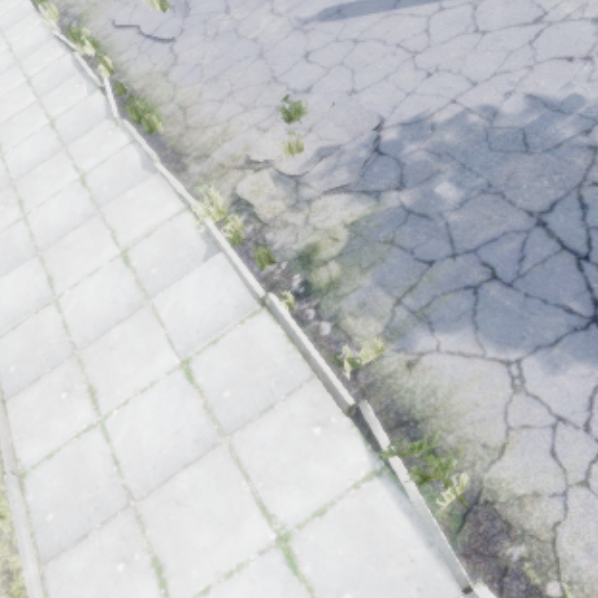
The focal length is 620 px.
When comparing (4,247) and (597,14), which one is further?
(4,247)

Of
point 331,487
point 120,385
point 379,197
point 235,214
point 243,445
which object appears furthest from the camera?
point 235,214

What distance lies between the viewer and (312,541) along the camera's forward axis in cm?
480

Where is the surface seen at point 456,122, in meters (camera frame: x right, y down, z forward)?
(1.64, -1.92, 6.85)

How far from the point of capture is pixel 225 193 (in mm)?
7358

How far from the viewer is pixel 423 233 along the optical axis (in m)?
6.14

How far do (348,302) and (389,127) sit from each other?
2378 mm

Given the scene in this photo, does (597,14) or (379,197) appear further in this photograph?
(597,14)

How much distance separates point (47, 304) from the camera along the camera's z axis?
721 centimetres

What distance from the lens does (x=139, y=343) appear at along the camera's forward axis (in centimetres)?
642

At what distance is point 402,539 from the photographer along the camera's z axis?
4.64 metres

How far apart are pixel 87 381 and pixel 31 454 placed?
907 millimetres

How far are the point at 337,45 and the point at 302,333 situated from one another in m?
4.63

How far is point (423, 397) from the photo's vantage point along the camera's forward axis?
521 cm

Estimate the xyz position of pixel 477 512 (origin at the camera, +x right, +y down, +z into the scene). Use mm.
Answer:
(1208, 1481, 4615)

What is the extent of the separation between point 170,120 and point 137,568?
6.04 metres

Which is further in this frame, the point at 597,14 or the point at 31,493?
the point at 597,14

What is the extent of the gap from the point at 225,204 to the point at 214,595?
4.20 m

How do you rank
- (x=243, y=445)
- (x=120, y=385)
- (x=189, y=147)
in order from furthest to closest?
(x=189, y=147) > (x=120, y=385) > (x=243, y=445)

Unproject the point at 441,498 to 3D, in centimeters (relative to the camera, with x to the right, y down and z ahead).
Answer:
(99, 144, 473)

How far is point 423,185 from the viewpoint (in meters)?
6.48

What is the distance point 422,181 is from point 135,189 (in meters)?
3.71

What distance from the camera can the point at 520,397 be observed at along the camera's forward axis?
499cm
